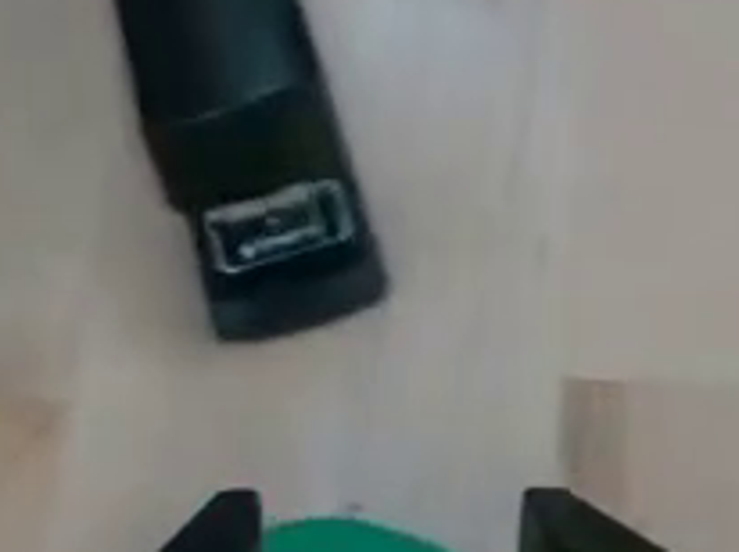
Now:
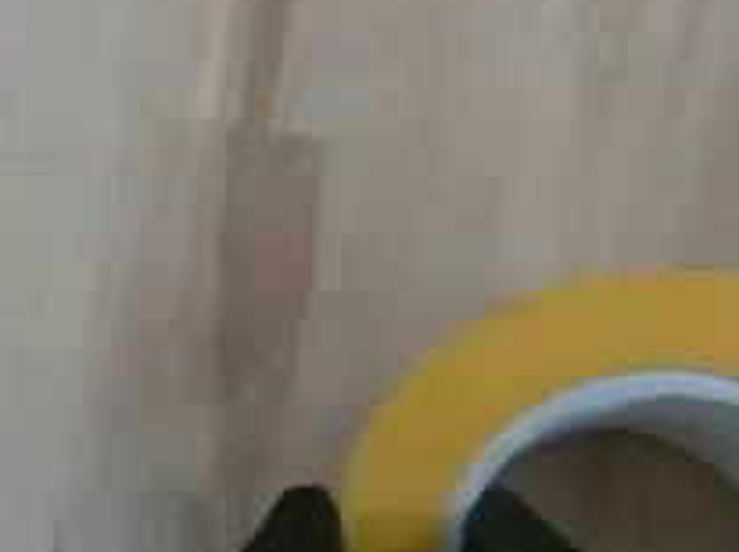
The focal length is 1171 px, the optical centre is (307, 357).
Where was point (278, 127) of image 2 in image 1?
out of view
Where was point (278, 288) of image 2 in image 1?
out of view
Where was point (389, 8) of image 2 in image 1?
out of view
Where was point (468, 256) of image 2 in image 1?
out of view
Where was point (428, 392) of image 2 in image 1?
out of view
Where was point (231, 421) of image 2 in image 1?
out of view
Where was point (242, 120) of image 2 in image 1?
out of view
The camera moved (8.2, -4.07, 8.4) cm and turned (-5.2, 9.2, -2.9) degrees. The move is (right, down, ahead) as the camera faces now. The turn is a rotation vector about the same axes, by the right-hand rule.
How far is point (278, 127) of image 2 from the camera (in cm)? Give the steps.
Match in image 1: out of view, so can't triangulate
Depth by eye ≈ 13.3 cm
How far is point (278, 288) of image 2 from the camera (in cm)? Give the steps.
Match in image 1: out of view, so can't triangulate
Depth by eye ≈ 12.9 cm
